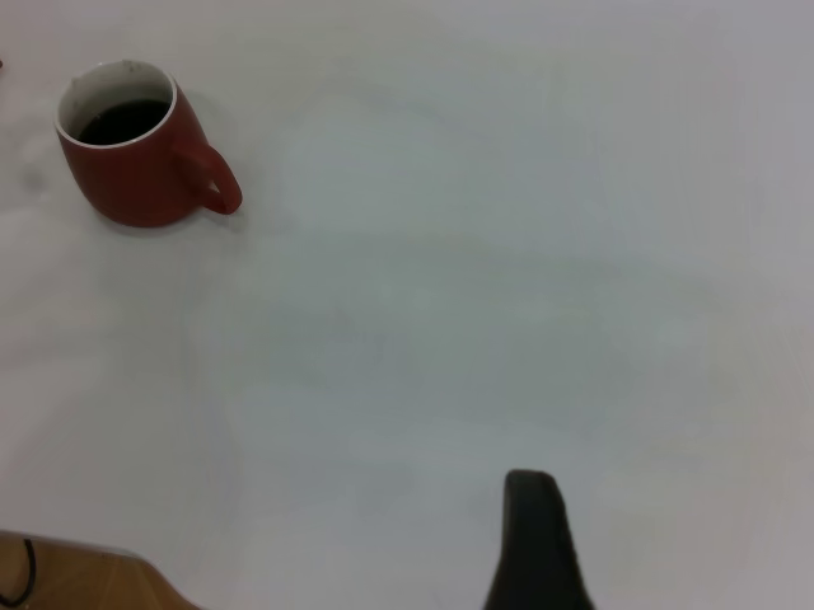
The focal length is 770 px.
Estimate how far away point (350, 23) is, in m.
0.687
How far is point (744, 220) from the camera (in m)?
0.584
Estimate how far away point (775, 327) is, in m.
0.541
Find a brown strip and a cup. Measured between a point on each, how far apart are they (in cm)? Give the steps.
Brown strip: pixel (76, 580), depth ≈ 46.2 cm
Cup: pixel (126, 165), depth ≈ 51.9 cm
Difference across the image ≈ 25.7 cm
Depth difference = 51.9 - 46.2 = 5.7 cm
Straight-line distance = √(difference across the image² + depth difference²) = √(25.7² + 5.7²) = 26.3 cm
